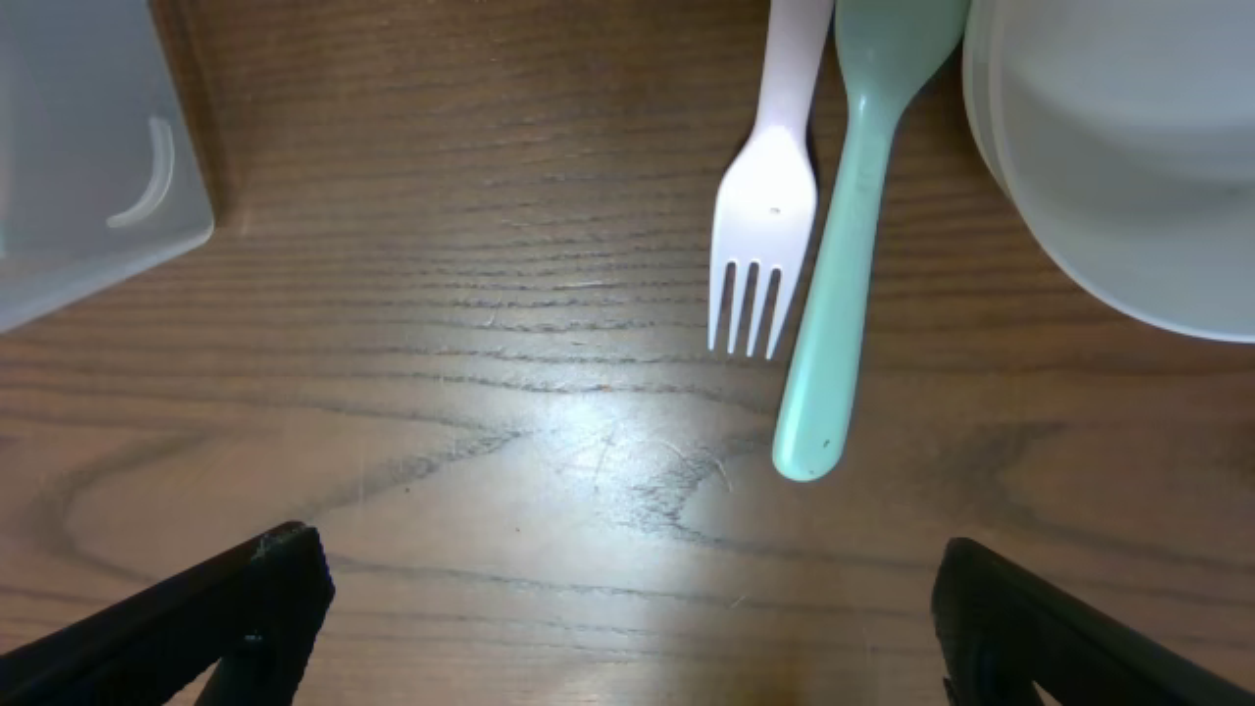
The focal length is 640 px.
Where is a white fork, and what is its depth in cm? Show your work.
Pixel: (769, 195)
Endpoints: (728, 169), (814, 181)
Apparent size = √((814 - 728)² + (181 - 169)²) = 87 px
Physical size ≈ 2.2 cm
Depth = focal length × physical size / apparent size = 640 × 2.2 / 87 = 16.2 cm
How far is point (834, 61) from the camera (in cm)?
15.4
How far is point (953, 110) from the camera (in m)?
0.15
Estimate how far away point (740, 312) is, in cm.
17.8
